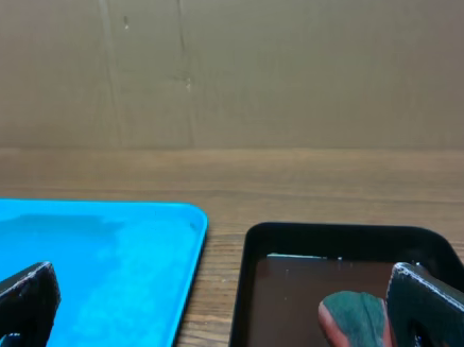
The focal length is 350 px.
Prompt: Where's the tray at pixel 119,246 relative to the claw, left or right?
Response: left

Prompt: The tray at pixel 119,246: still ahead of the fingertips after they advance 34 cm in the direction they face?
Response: no

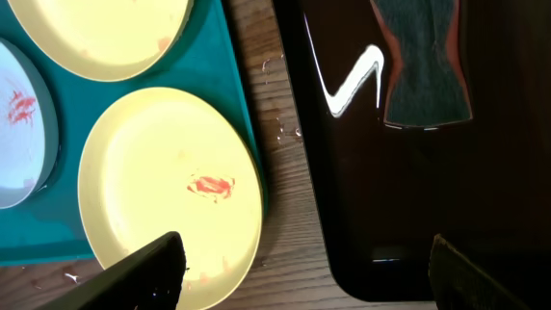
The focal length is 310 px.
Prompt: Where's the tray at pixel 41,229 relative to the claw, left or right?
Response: left

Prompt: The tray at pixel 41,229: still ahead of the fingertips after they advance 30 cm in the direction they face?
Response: no

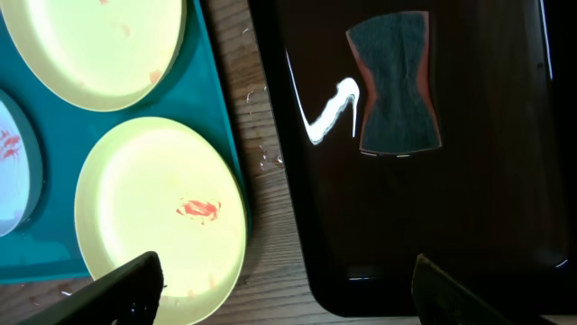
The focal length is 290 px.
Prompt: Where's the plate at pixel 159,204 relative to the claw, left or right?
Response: left

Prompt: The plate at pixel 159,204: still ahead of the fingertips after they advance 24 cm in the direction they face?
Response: no

